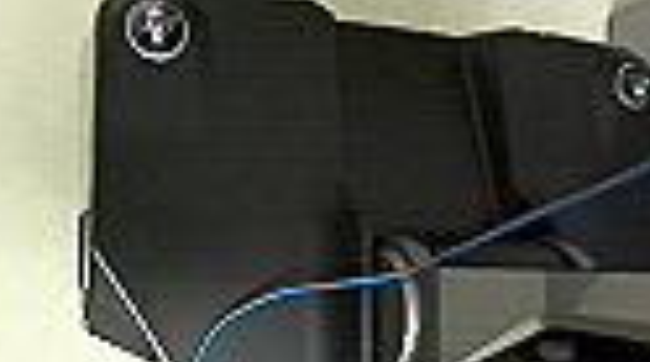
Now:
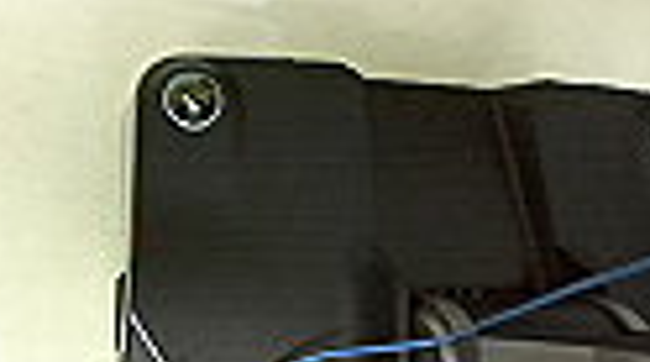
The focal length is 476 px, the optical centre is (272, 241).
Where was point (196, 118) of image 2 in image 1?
[160, 49]
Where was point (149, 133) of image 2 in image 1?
[110, 64]
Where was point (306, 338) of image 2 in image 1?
[272, 274]
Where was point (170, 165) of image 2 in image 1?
[132, 97]
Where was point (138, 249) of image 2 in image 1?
[100, 183]
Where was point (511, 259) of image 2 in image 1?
[471, 204]
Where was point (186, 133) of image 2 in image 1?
[149, 65]
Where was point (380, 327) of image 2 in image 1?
[343, 264]
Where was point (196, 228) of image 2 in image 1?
[160, 163]
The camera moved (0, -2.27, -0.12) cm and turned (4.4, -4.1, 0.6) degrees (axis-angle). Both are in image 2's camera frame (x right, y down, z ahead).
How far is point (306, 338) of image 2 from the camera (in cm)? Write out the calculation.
Same point in image 1: (272, 274)
Lens distortion: small
Without the rotation = (272, 274) rotated by (-4.4, 4.1, -0.6) degrees = (307, 311)
Parallax in y = 311 - 338 = -27 px
Pixels from centre = 311 - 241 = 70 px
Depth = (focal length · move down - pixels from centre · move ahead) / parallax = (476 · (-2.27) - 70 · (-0.12)) / (-27) = (-1080.52 - (-8.4)) / (-27) = -1072.12 / (-27) = 39.7 cm
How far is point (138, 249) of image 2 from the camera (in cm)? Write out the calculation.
Same point in image 1: (100, 183)
Lens distortion: small
Without the rotation = (100, 183) rotated by (-4.4, 4.1, -0.6) degrees = (138, 222)
Parallax in y = 222 - 249 = -27 px
Pixels from centre = 222 - 241 = -19 px
Depth = (focal length · move down - pixels from centre · move ahead) / parallax = (476 · (-2.27) - (-19) · (-0.12)) / (-27) = (-1080.52 - 2.28) / (-27) = -1082.8 / (-27) = 40.1 cm
